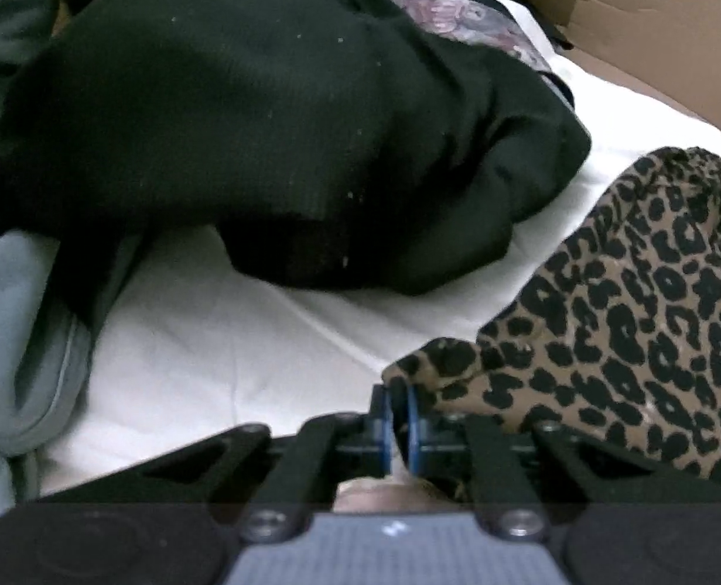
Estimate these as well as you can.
Input: From the camera's point of view, which is nearer: the surface at (689, 216) or the surface at (666, 420)?
Output: the surface at (666, 420)
Input: Given the surface at (226, 30) and the surface at (205, 408), return the one farther from the camera.
Output: the surface at (205, 408)
Input: What depth would a depth sensor at the camera report for the surface at (670, 314) in cm?
Output: 19.8 centimeters
Input: Please compute the straight-line distance between the surface at (205, 408) and the surface at (666, 420). (Unit: cm)
Output: 22.2 centimeters
